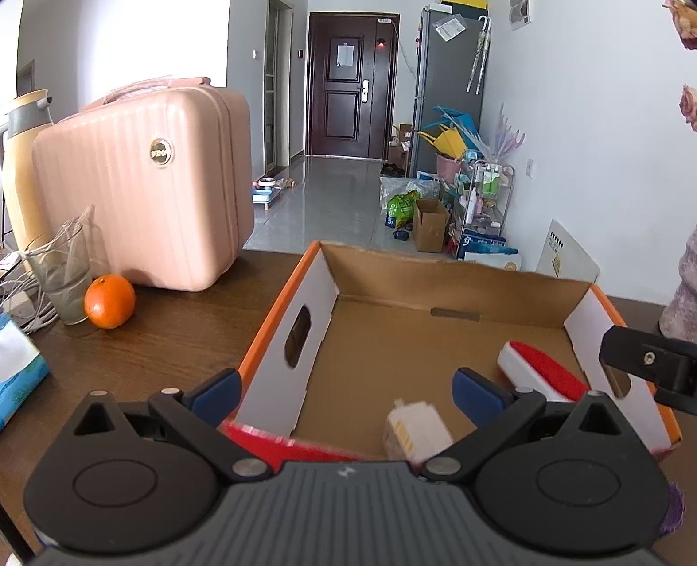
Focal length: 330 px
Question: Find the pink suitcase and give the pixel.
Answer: x=142, y=185

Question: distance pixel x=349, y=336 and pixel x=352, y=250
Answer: 0.090 metres

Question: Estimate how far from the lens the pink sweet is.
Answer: I can't tell, because I don't see any pink sweet.

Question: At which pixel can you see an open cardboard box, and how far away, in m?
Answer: x=372, y=269, 0.354 metres

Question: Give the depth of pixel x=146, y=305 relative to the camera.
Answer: 0.349 metres

